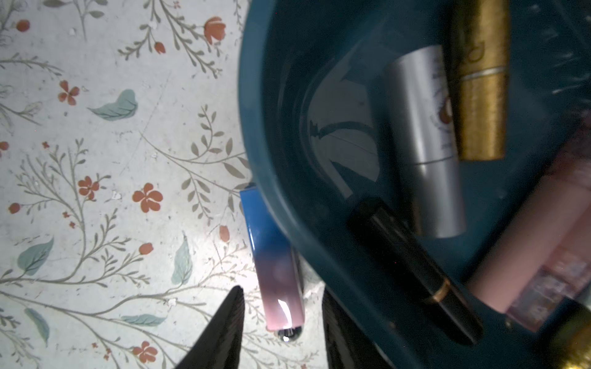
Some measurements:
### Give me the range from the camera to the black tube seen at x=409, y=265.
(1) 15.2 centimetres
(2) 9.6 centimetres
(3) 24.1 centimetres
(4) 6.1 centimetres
2

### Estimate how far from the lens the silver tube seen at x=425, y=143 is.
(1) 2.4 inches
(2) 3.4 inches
2

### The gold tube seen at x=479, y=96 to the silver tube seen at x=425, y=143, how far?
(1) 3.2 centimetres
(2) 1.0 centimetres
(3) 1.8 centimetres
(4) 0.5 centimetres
1

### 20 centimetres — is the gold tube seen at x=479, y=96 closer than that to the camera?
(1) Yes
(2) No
1

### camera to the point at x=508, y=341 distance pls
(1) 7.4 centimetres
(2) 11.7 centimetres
2

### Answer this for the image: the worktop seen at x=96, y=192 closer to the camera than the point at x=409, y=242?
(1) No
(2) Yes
1

